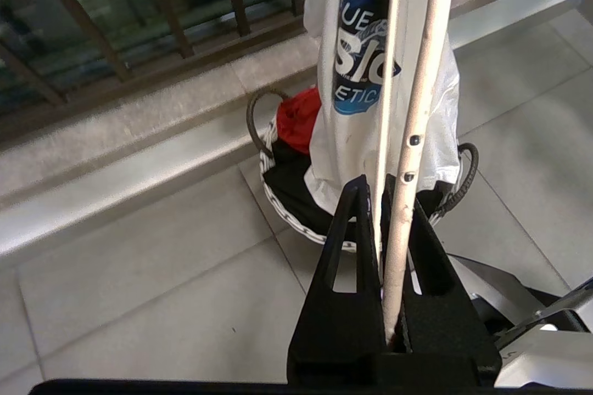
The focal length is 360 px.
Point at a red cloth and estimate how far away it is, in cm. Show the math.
Pixel: (297, 110)
Opposite edges: (289, 145), (303, 91)
Apparent size = √((303 − 289)² + (145 − 91)²) = 56 px
True size ≈ 11.2 cm
Depth = focal length × true size / apparent size = 360 × 11.2 / 56 = 72.0 cm
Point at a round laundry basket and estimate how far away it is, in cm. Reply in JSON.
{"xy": [451, 199], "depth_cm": 60.4}
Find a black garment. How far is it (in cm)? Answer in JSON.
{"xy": [283, 177], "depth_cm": 64.9}
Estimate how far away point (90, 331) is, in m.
0.846
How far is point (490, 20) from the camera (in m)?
1.091
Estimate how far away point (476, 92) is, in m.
1.128
